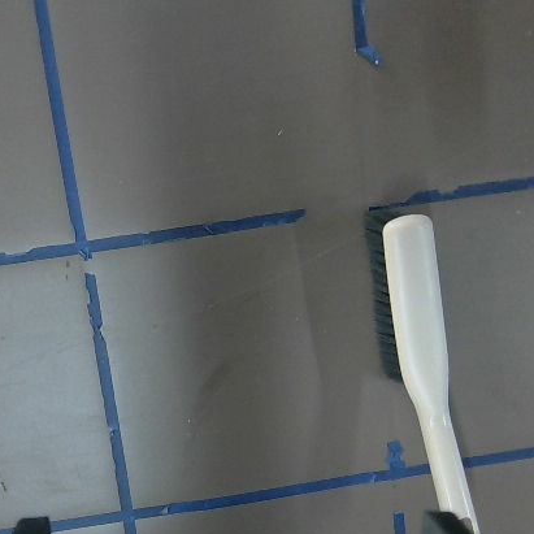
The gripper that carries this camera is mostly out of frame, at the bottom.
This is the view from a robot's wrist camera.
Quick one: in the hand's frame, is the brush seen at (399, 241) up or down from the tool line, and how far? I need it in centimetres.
up: 7.9 centimetres

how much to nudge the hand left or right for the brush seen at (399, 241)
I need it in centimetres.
right: 14.8 centimetres

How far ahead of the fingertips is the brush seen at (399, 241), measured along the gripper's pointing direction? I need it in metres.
~0.310 metres

